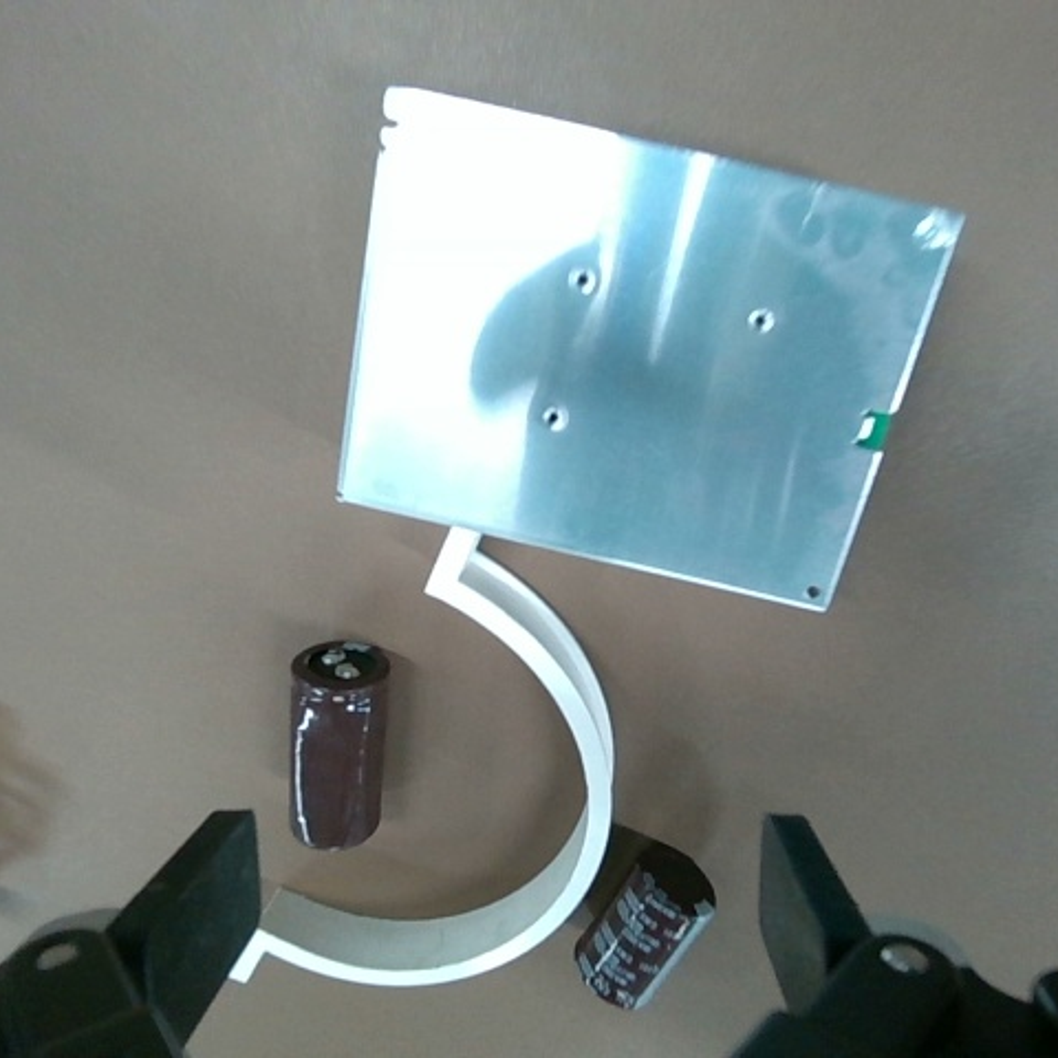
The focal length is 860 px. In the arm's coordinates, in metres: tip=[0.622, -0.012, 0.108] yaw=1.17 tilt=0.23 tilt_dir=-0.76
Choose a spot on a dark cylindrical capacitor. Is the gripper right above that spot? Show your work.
Dark cylindrical capacitor: pixel (338, 677)
Where the gripper would land: (550, 664)
Gap right in the image ≈ -0.066 m
Gap up in the image ≈ -0.008 m
Image right, in the arm's axes = (cos(yaw), sin(yaw)) = (cos(1.17), sin(1.17)) = (0.390, 0.921)
Image up, in the arm's axes = (-sin(yaw), cos(yaw)) = (-0.921, 0.390)
Move = gap right * image right + gap up * image up = -0.066 * (0.390, 0.921) + (-0.008) * (-0.921, 0.390) = (-0.018, -0.064) m
Goal = tip + move = (0.622, -0.012) + (-0.018, -0.064) = (0.604, -0.076) m
Length of the move = sqrt((-0.018)^2 + (-0.064)^2) = 0.066 m
Lined up (within 0.02 m)? 0.066 >= 0.02, so no
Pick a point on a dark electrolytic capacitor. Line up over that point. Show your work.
Dark electrolytic capacitor: pixel (660, 909)
Where the gripper would land: (550, 664)
Gap right in the image ≈ 0.032 m
Gap up in the image ≈ -0.084 m
Image right, in the arm's axes = (cos(yaw), sin(yaw)) = (cos(1.17), sin(1.17)) = (0.390, 0.921)
Image up, in the arm's axes = (-sin(yaw), cos(yaw)) = (-0.921, 0.390)
Move = gap right * image right + gap up * image up = 0.032 * (0.390, 0.921) + (-0.084) * (-0.921, 0.390) = (0.090, -0.003) m
Goal = tip + move = (0.622, -0.012) + (0.090, -0.003) = (0.712, -0.015) m
Length of the move = sqrt(0.090^2 + (-0.003)^2) = 0.090 m
Lined up before moving (within 0.02 m)? 0.090 >= 0.02, so no
